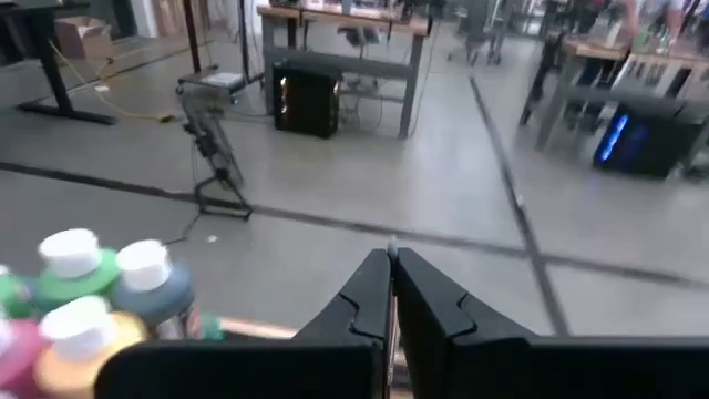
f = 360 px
For the spot at pixel <59, 92> and the spot at pixel <233, 62>, which is farther from the camera? Answer in a sentence.
That would be the spot at pixel <233, 62>.
For the spot at pixel <234, 171> and the spot at pixel <666, 30>, which is farther from the camera? Answer in a sentence.
That would be the spot at pixel <666, 30>.
For the spot at pixel <675, 216> and the spot at pixel <507, 141>, which is farther from the camera? Answer in a sentence.
That would be the spot at pixel <507, 141>.
Depth reading at the spot at pixel <356, 180>? No need to be exact. Answer in a sentence.
I'd estimate 2.3 m.
